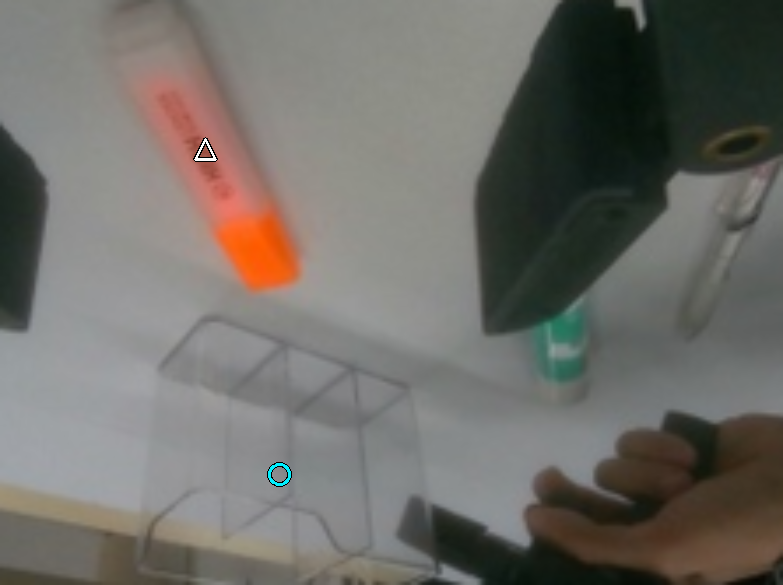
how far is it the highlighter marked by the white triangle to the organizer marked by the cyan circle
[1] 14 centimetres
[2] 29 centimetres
1

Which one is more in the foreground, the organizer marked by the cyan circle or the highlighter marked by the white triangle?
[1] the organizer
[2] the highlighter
2

